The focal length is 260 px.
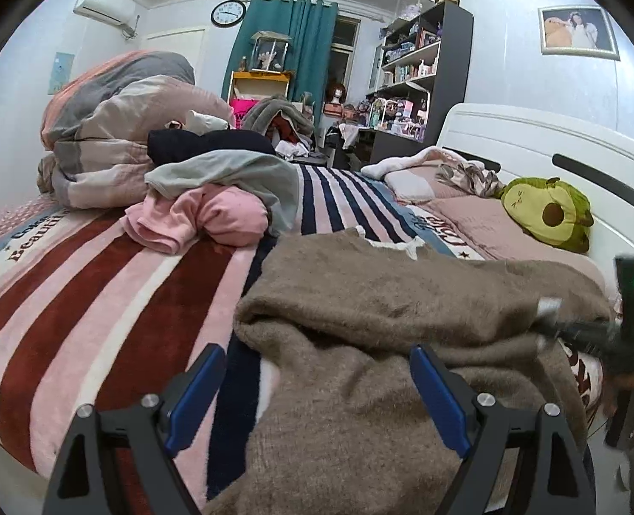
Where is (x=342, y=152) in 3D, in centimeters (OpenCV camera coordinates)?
(25.6, -105.9, 246.2)

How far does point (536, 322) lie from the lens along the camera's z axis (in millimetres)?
206

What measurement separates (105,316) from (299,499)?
0.26 meters

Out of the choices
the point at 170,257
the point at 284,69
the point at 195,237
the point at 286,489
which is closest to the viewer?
the point at 286,489

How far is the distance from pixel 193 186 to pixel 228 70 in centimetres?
275.5

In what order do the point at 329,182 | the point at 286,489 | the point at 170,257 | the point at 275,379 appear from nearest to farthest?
the point at 286,489, the point at 275,379, the point at 170,257, the point at 329,182

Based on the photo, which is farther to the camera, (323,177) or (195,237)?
(323,177)

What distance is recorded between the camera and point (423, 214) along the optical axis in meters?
0.83

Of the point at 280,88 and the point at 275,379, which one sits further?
the point at 280,88

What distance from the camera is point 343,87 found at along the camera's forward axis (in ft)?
8.43

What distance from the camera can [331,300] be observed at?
250 millimetres

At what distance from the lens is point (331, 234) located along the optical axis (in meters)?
0.47

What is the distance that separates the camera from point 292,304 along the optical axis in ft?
0.73

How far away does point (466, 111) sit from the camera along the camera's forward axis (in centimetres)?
117.6

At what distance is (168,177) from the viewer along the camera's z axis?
37.1 cm

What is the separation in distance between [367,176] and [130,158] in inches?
42.09

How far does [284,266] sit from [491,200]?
0.85 m

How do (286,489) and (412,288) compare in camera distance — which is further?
(412,288)

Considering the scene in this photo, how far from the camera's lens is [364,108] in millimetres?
2520

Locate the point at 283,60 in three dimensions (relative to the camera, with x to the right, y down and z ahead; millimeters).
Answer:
(-350, -2110, 2174)

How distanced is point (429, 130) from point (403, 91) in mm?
826

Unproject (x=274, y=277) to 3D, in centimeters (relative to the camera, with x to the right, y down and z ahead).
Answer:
(-4.7, 2.2, 28.6)

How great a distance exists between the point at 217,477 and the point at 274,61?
303.4 cm
